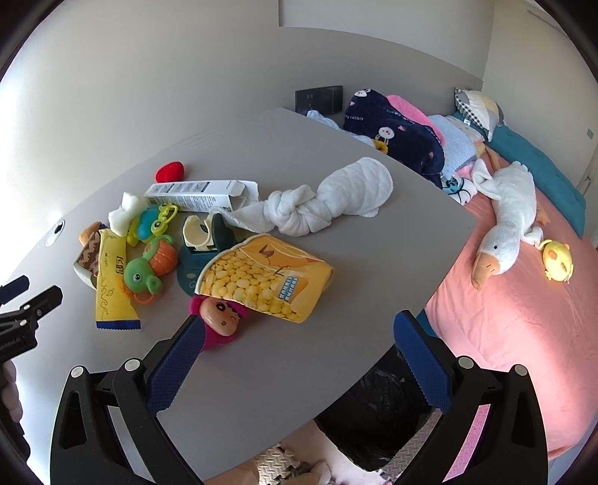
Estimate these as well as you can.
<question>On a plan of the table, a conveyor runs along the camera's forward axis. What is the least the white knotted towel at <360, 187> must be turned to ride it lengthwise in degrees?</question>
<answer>roughly 62 degrees</answer>
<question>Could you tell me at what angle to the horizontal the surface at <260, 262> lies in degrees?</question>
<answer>roughly 33 degrees</answer>
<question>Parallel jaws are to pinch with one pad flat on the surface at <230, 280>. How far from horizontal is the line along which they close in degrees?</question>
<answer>roughly 76 degrees</answer>
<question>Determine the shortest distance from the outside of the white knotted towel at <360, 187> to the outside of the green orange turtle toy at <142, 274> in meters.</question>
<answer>roughly 0.059m</answer>
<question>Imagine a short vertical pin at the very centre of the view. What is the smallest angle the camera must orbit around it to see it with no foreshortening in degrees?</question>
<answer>roughly 52 degrees</answer>
